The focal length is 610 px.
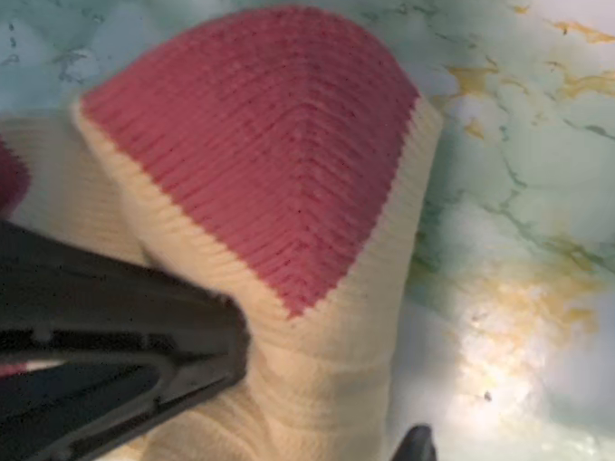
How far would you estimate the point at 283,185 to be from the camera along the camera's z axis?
0.11 m

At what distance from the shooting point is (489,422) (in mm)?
141

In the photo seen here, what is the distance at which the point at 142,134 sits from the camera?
0.12 m

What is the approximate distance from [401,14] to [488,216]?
0.05 metres

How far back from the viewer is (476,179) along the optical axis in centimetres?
13.3

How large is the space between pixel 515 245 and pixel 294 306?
0.159ft

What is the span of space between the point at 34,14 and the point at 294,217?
120 mm

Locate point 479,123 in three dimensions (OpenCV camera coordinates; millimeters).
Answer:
(37, -22, 130)

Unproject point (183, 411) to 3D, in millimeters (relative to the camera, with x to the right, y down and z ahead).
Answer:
(-21, 31, 142)

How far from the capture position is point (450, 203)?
0.14 meters

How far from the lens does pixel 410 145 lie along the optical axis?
0.12 meters

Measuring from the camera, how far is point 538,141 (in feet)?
0.41

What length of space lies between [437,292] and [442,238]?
1.2cm

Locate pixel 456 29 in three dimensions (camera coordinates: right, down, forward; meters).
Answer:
(0.032, -0.041, 0.129)

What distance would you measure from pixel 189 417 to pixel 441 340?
51 millimetres

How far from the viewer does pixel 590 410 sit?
12.8 centimetres

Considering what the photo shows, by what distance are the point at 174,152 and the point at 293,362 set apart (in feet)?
0.13

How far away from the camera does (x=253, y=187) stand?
113 millimetres
